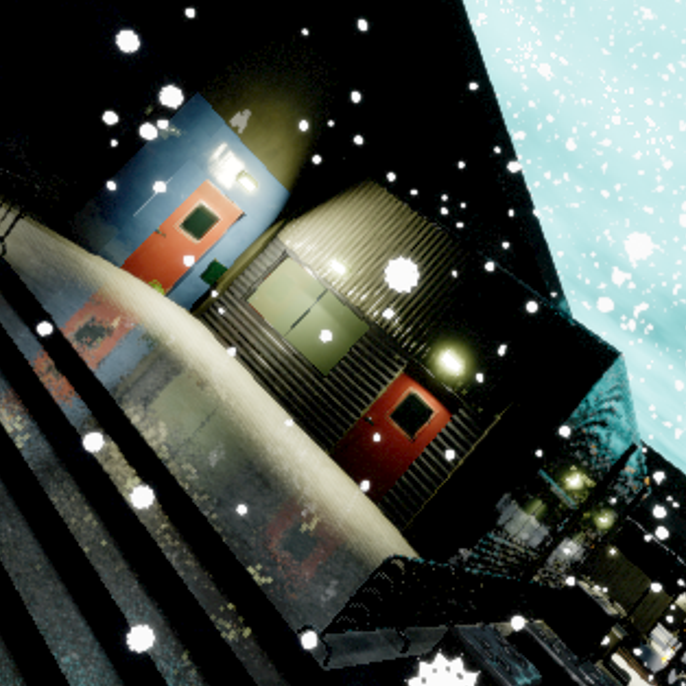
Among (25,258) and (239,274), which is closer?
(25,258)

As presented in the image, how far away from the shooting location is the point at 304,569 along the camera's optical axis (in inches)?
303

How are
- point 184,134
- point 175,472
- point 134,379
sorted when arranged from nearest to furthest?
point 175,472 → point 134,379 → point 184,134

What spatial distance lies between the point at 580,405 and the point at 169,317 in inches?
315

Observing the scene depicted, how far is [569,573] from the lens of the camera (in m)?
25.1

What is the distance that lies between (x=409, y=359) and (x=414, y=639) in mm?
6558

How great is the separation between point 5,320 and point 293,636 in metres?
4.85

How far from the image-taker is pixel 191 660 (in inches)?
232

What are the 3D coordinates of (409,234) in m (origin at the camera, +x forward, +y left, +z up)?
(15.11, -1.53, 2.41)

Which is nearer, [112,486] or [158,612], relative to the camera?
[158,612]

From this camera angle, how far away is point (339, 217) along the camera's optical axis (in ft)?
52.7

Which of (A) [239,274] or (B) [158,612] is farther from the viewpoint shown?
(A) [239,274]

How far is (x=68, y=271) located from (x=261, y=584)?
669 centimetres

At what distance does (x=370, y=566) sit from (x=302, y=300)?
7.49 meters

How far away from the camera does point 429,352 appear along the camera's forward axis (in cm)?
1396

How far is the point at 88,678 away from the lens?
17.6 feet

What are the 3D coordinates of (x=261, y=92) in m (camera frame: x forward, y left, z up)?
(14.16, 1.56, 5.07)

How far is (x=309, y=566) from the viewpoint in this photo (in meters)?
7.85

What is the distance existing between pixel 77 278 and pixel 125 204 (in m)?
2.78

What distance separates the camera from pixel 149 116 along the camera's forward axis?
13288mm

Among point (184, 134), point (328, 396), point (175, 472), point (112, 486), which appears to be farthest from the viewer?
point (328, 396)

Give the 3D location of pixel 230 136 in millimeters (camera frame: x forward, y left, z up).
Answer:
(14379, 2166, 4216)

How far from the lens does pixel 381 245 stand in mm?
15322
